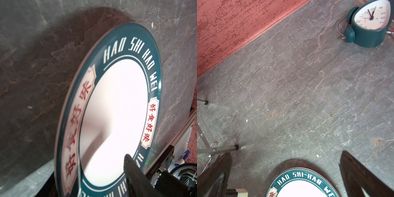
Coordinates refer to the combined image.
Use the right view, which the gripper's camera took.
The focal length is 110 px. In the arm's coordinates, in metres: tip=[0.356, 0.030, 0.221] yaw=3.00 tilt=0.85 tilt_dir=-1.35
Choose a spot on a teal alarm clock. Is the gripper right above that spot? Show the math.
Teal alarm clock: at (369, 22)
Where the gripper would land: (314, 142)
Offset right in the image ≈ 0.149 m
Offset up in the image ≈ 0.238 m
Image right, in the arm's axes = (cos(yaw), sin(yaw)) = (cos(3.00), sin(3.00)) = (-0.990, 0.141)
Image up, in the arm's axes = (-sin(yaw), cos(yaw)) = (-0.141, -0.990)
Move = offset right × image right + offset up × image up = 0.149 × (-0.990, 0.141) + 0.238 × (-0.141, -0.990) = (-0.181, -0.215) m
Goal = tip + move = (0.356, 0.030) + (-0.181, -0.215) = (0.175, -0.185) m
Length of the move = √((-0.181)² + (-0.215)²) = 0.281 m
Lined up (within 0.02 m)? 0.281 ≥ 0.02, so no
